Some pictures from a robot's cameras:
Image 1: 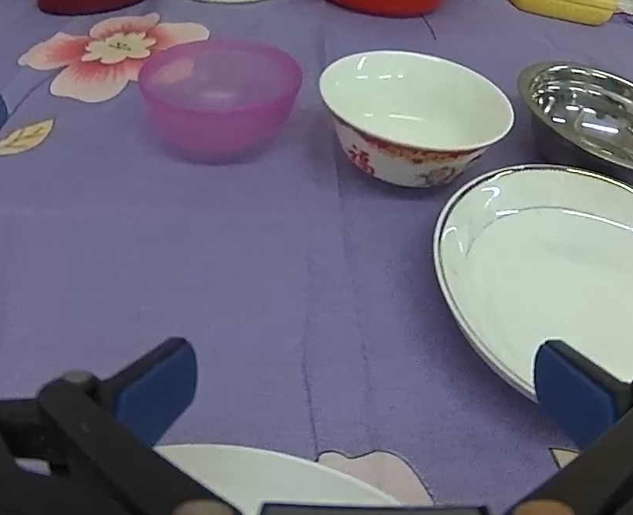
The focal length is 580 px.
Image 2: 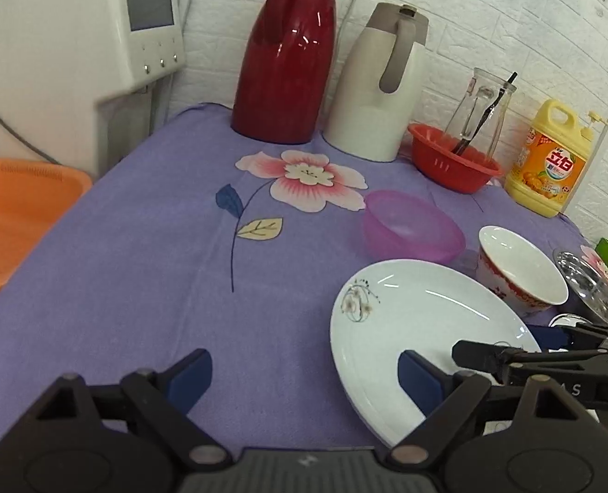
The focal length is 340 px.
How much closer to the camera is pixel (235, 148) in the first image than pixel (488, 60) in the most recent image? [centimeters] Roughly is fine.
21 cm.
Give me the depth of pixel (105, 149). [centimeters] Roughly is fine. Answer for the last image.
48 cm.
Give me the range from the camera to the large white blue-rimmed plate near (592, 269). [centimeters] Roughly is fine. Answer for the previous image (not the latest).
29 cm.
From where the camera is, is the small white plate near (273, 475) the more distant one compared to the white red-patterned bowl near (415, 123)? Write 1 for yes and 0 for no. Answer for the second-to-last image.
0
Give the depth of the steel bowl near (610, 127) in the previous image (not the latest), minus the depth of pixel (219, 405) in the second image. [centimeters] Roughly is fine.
21 cm.
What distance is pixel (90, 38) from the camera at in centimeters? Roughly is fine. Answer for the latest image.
34 cm.
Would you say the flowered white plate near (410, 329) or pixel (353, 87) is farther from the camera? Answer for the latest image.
Pixel (353, 87).
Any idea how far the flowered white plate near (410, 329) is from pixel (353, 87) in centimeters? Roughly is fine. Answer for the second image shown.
38 cm.
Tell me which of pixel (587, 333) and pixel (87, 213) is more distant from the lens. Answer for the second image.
Pixel (87, 213).
